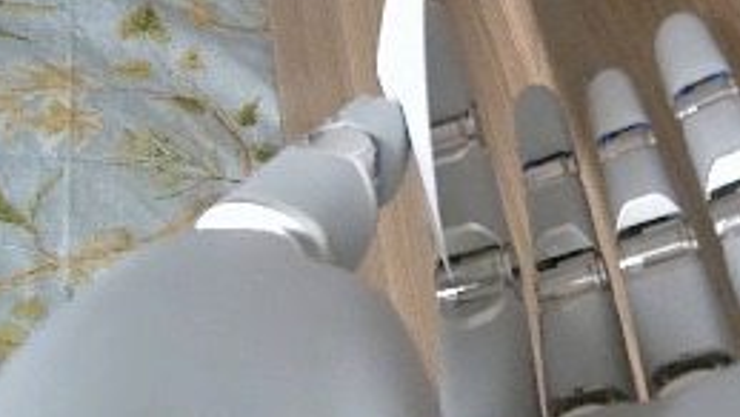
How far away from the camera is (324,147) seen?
0.336ft

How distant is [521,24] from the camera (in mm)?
292

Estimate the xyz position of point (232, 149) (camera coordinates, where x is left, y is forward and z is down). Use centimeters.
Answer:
(12.2, 64.8, -4.9)

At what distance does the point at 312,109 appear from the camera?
59.0cm

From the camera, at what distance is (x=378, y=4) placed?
45.5cm

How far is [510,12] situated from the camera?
30.2 centimetres

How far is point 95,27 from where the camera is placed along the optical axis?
0.689 metres

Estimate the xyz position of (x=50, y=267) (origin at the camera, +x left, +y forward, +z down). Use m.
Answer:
(0.224, 0.519, 0.041)

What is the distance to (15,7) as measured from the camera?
670 mm

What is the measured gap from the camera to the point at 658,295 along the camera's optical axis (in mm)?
102

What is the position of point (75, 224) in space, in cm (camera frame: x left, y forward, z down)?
(21.8, 54.8, 1.3)

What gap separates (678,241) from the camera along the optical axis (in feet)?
0.353
